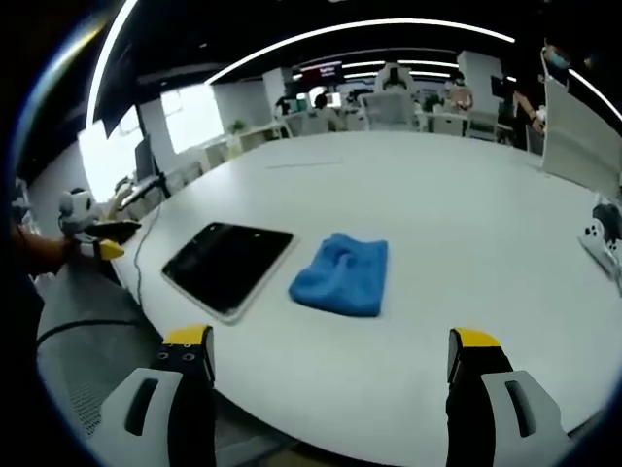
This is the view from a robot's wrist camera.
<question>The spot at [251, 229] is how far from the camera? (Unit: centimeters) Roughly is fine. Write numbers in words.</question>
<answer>thirty-four centimetres</answer>
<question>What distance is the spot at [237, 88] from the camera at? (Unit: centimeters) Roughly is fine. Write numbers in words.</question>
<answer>four hundred fifty-one centimetres</answer>
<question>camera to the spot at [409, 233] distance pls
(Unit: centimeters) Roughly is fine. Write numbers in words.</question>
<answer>twenty-seven centimetres</answer>
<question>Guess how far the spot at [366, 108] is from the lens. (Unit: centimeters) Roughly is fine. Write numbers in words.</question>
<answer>one hundred fifty-seven centimetres</answer>
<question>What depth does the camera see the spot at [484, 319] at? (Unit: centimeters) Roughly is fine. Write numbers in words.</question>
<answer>fourteen centimetres</answer>
